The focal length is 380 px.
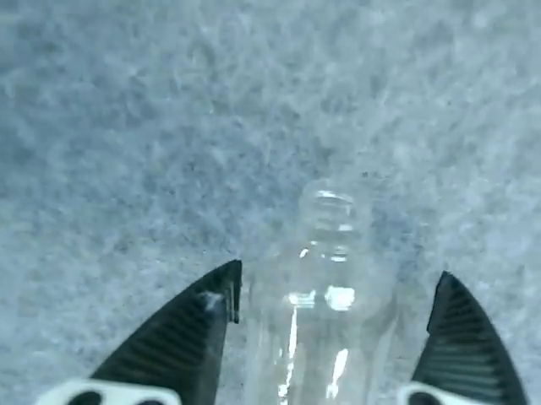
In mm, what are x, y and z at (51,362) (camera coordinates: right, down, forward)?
(-90, 63, 149)

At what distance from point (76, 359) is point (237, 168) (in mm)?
103

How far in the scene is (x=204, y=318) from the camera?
9.7 cm

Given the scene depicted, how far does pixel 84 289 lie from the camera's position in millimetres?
135

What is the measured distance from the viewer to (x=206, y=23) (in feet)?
0.333

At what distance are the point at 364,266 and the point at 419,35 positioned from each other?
69 mm

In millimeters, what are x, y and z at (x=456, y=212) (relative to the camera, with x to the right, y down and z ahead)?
(55, 3, 119)

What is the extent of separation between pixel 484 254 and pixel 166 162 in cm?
10.5

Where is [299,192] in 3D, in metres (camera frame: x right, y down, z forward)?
(0.006, -0.003, 0.118)

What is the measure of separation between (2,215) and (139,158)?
2.05 inches

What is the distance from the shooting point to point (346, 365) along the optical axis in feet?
0.437

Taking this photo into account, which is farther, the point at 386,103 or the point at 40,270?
the point at 40,270

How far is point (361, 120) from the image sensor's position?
0.110 m

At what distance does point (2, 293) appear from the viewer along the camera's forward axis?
0.137 metres

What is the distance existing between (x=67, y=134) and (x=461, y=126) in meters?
0.115

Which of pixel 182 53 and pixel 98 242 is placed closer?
pixel 182 53

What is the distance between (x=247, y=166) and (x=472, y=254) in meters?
0.078

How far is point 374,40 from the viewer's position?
10.2 cm

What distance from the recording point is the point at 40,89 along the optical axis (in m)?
0.109

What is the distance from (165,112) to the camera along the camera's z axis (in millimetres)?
110
